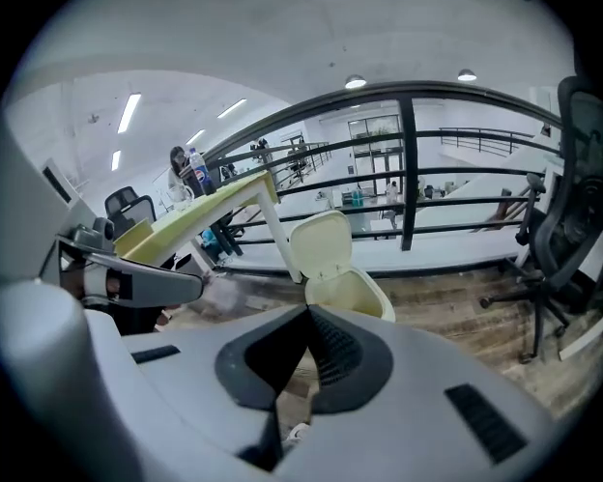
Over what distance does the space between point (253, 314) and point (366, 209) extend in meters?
0.970

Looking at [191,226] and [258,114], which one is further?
[258,114]

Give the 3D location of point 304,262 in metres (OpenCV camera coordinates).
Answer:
(0.010, 0.067, 0.453)

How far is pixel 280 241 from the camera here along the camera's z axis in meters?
0.829

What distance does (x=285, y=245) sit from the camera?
0.858m

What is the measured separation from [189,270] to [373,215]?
523.2 centimetres

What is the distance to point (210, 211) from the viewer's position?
407 millimetres

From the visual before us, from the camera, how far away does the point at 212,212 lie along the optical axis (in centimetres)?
41.9

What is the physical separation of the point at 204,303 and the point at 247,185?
1.143 meters

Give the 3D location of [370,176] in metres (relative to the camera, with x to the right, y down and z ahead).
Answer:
(0.341, -0.319, 0.638)

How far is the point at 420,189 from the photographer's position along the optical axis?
4.445 metres

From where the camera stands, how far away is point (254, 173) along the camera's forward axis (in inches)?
31.72

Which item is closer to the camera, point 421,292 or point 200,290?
point 200,290

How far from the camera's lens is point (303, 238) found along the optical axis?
1.326ft

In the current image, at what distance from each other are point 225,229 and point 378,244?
4.180ft

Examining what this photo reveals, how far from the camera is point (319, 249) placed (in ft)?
1.458

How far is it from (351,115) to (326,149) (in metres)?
6.558

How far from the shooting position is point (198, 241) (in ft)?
4.530

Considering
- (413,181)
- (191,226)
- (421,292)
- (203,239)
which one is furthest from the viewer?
(203,239)

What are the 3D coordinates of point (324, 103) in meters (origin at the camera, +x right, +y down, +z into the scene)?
(0.094, -0.589, 0.476)

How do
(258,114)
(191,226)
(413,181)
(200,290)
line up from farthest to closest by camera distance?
(258,114)
(413,181)
(191,226)
(200,290)

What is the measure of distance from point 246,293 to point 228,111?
5646 mm

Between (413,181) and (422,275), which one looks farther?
(422,275)
